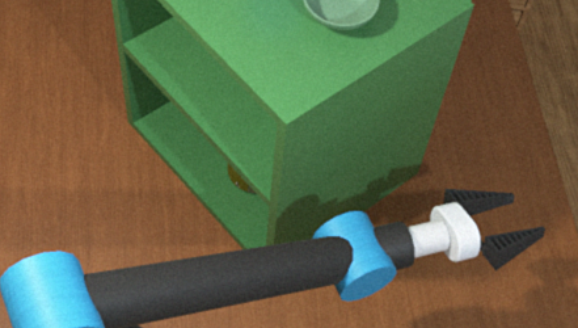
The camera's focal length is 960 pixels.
- the spot at (189, 133) depth value (metres): 1.54
- distance from camera to the spot at (205, 64) (metres): 1.37
- farthest of the spot at (257, 130) and the spot at (566, 158): spot at (566, 158)
- the spot at (152, 265) camera range (metres): 0.99
